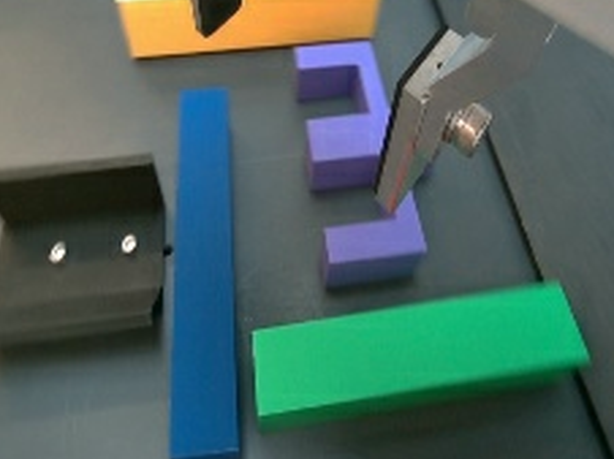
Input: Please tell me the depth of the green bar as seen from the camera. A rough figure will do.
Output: Roughly 252 millimeters.
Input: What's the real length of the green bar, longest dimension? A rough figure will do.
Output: Roughly 197 millimeters.
